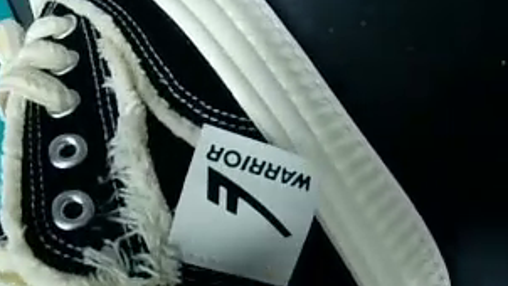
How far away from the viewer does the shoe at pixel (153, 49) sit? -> 4.2 inches.
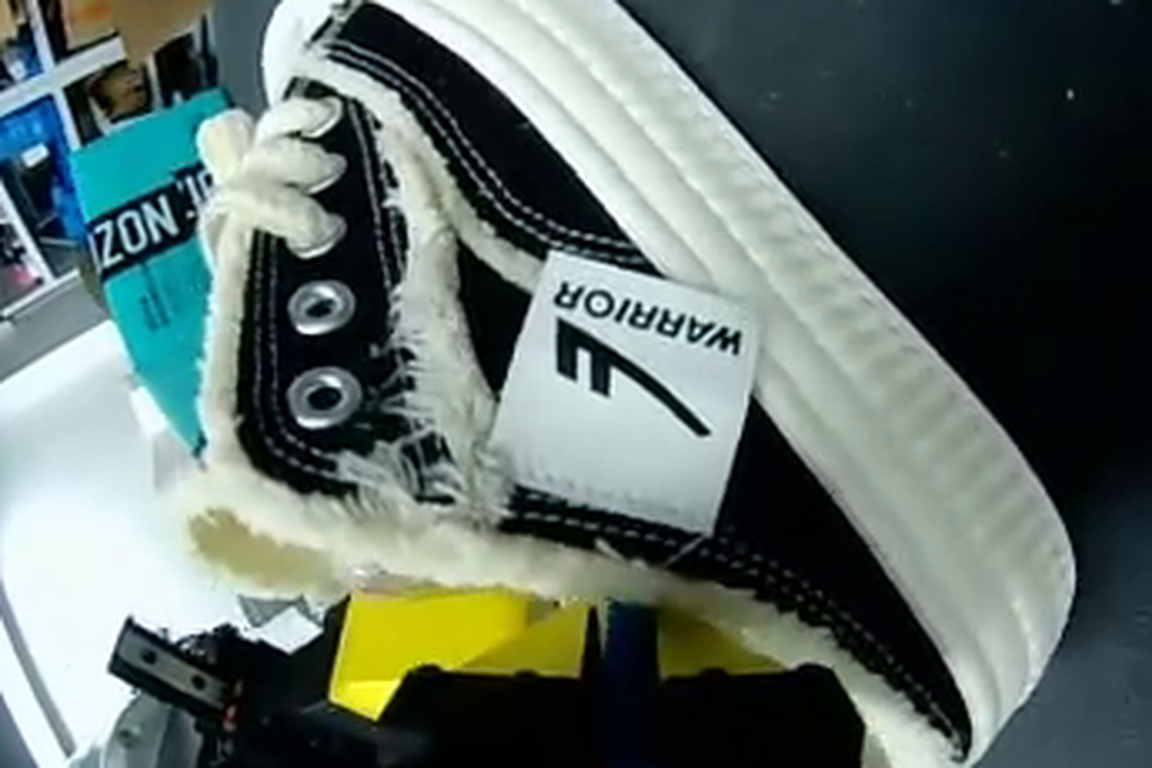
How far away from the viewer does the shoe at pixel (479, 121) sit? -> 5.0 inches.
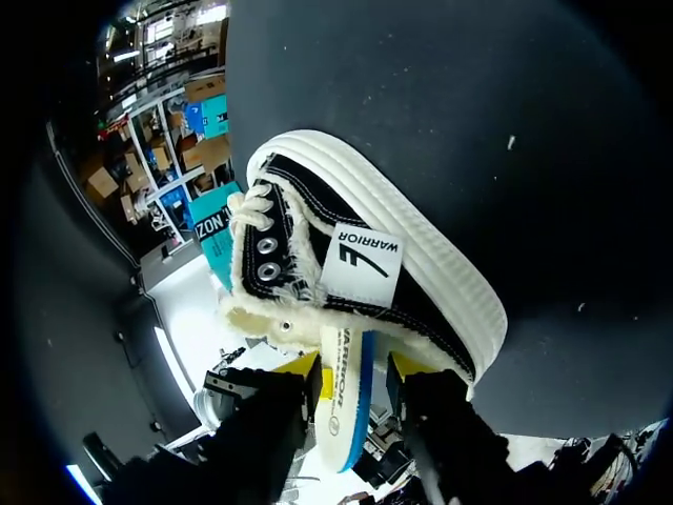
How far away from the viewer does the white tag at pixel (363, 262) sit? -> 4.3 inches.
